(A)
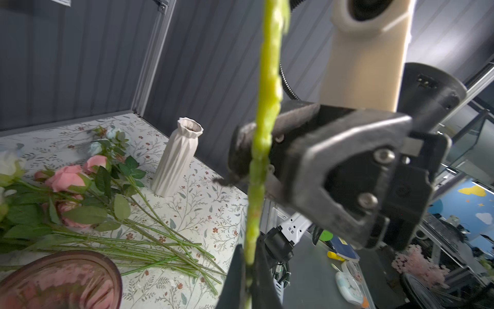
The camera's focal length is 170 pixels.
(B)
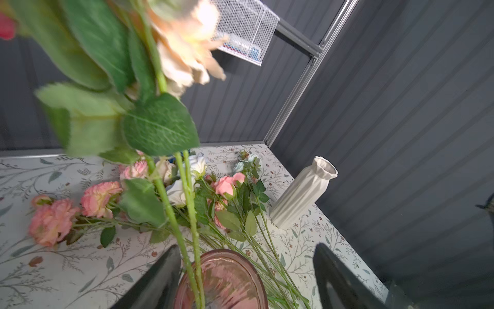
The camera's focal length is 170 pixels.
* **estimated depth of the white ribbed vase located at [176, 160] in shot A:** 19.3 inches
